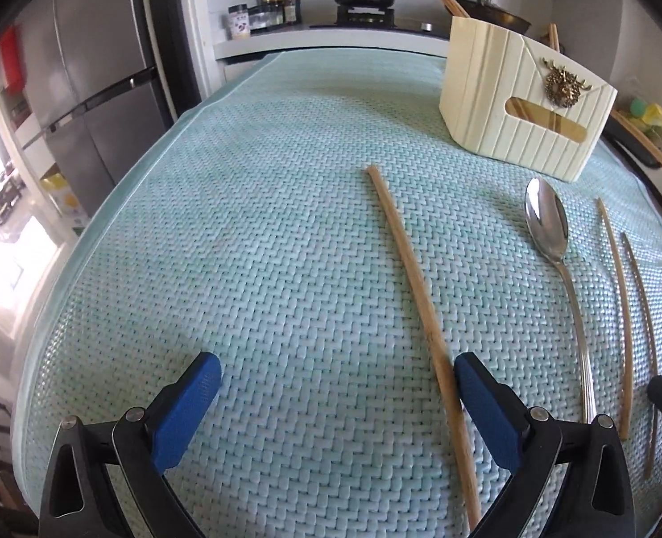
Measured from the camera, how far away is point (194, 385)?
0.084m

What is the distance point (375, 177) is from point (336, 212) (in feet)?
0.144

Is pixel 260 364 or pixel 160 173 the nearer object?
pixel 260 364

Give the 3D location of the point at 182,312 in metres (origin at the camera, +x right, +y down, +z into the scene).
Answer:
(-0.079, 0.023, 0.130)

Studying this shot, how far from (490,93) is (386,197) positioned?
13.7cm

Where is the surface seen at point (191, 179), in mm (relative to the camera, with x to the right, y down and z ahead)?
(-117, -76, 203)

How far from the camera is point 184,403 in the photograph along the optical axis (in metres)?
0.075

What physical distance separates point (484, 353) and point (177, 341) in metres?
0.151

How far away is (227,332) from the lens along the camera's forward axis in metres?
0.123

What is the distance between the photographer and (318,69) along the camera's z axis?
0.396 metres

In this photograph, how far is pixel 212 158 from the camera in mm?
220

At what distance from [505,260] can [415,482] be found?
133 mm

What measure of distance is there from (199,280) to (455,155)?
22.5cm

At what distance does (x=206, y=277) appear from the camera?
0.468 ft

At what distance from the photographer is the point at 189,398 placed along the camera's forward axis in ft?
0.258

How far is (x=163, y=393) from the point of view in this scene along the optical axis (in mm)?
74

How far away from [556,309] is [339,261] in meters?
0.134

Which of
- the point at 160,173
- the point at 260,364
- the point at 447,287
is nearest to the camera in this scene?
the point at 260,364

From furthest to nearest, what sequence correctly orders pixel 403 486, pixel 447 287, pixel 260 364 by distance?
pixel 447 287 > pixel 260 364 > pixel 403 486

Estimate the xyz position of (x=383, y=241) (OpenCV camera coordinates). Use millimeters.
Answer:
(30, -16, 154)

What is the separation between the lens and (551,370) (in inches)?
3.99

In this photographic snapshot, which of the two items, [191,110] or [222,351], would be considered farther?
[191,110]

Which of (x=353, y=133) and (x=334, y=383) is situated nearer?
(x=334, y=383)
